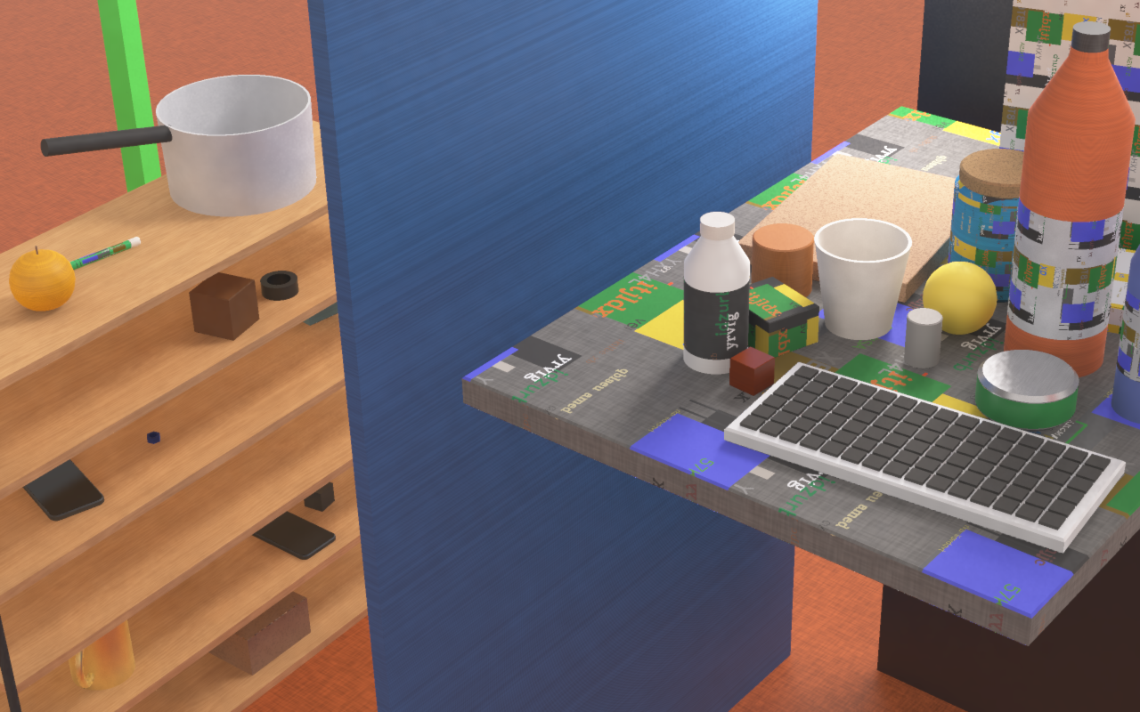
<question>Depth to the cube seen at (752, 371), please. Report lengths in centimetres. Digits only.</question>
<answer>169</answer>
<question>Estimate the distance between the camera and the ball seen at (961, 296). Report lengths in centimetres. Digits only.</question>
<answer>174</answer>
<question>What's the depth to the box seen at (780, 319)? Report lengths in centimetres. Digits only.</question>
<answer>174</answer>
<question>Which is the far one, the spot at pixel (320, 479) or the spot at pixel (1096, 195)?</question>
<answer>spot at pixel (320, 479)</answer>
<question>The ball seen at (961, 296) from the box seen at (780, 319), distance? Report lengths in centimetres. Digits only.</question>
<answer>16</answer>
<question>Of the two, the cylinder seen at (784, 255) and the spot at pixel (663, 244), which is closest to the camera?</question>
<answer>cylinder seen at (784, 255)</answer>
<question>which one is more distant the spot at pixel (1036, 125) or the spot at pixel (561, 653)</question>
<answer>spot at pixel (561, 653)</answer>
